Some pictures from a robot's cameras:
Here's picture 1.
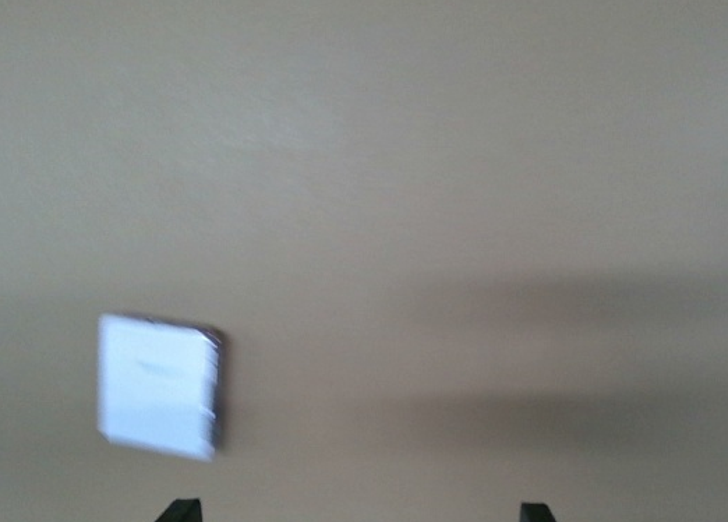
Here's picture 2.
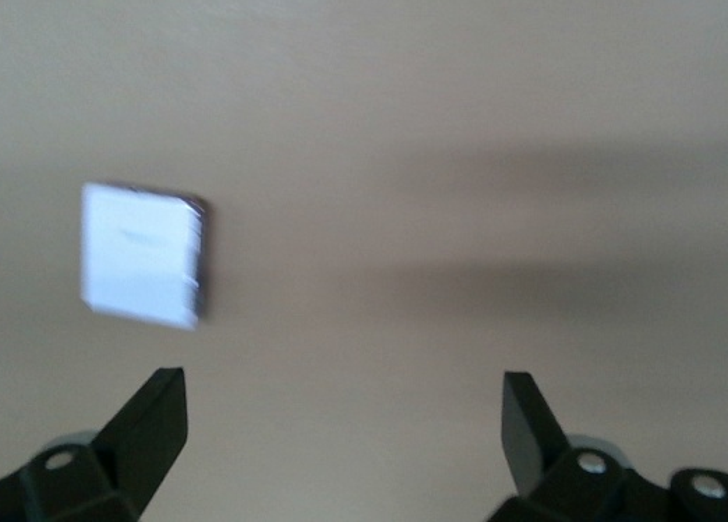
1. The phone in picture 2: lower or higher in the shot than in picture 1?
higher
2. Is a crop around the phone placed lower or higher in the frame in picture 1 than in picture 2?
lower
